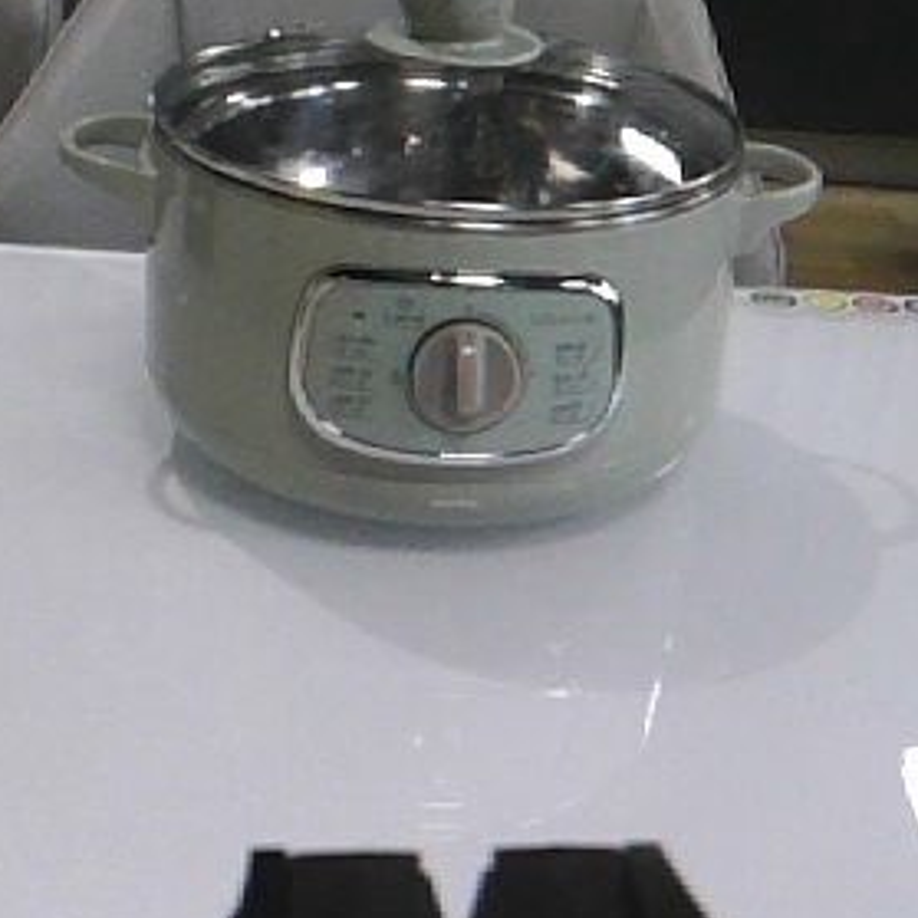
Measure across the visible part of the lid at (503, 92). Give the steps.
True span ≈ 22.4 cm
Edge pixels: (156, 92), (702, 92)
Span in the image = 702 − 156 = 546 px
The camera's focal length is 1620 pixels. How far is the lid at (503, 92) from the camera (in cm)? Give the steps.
Distance from the camera = focal length × true span ÷ span in the image = 1620 × 22.4 ÷ 546 = 66.5 cm
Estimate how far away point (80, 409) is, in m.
0.720
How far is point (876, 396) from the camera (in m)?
0.791
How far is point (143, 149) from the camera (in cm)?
65.2
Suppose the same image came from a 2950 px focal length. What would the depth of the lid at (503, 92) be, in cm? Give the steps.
Distance from the camera = focal length × true span ÷ span in the image = 2950 × 22.4 ÷ 546 = 121.0 cm
